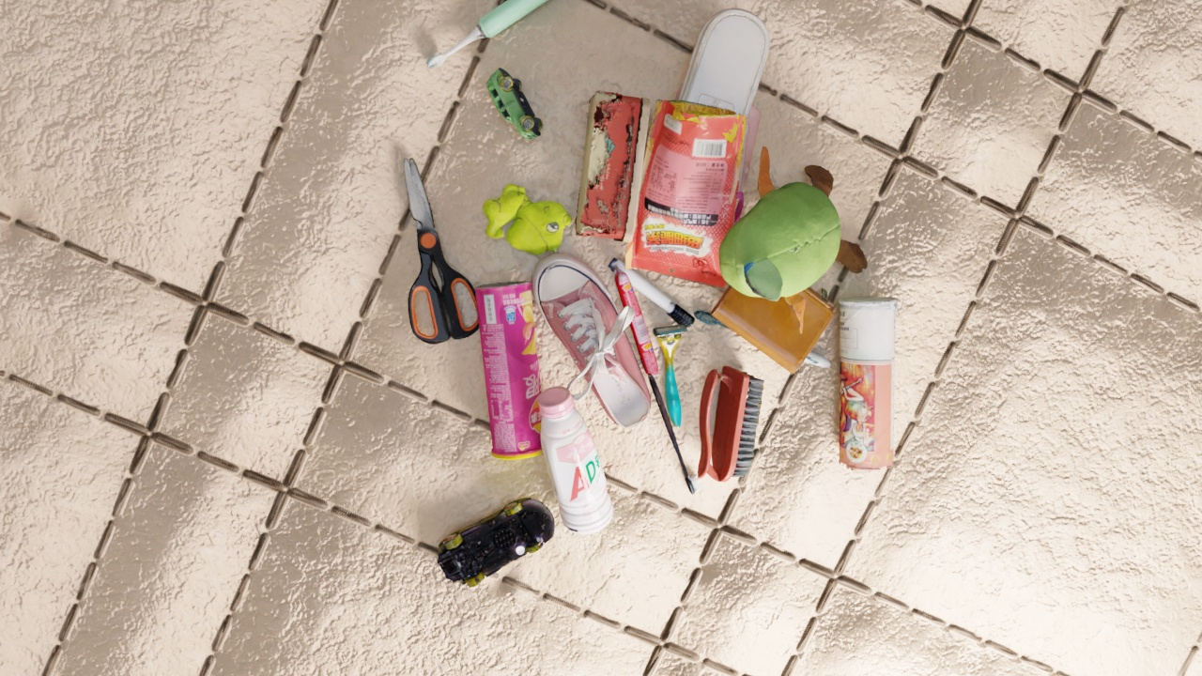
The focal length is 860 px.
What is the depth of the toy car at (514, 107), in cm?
102.6
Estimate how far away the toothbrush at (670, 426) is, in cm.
109.2
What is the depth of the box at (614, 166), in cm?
102.1
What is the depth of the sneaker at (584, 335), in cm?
104.8
